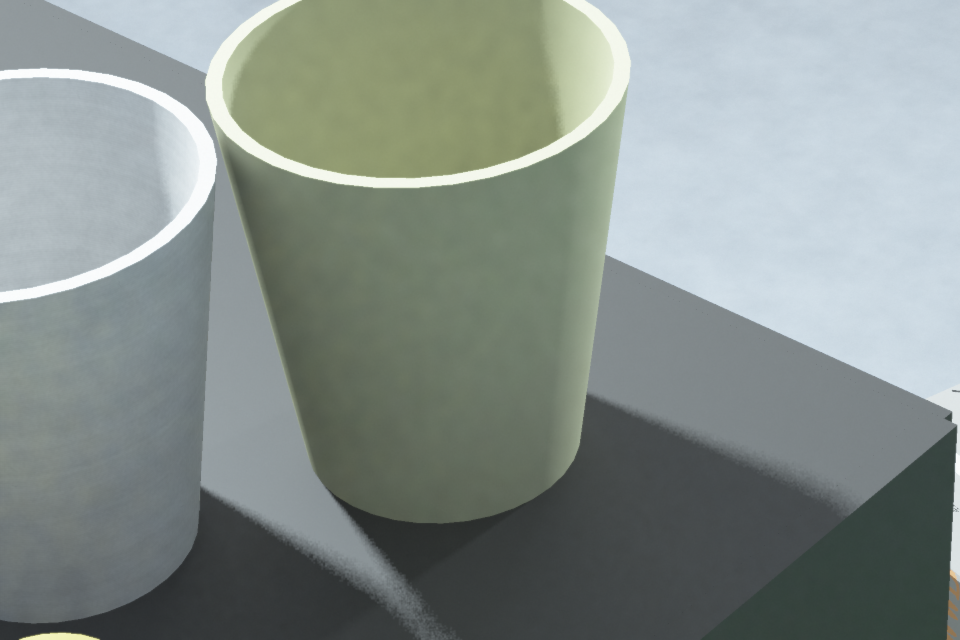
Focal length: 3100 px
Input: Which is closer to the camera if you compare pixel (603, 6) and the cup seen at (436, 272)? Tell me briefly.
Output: the cup seen at (436, 272)
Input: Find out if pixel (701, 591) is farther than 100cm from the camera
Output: Nope.
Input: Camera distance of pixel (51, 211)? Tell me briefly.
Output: Roughly 59.6cm.
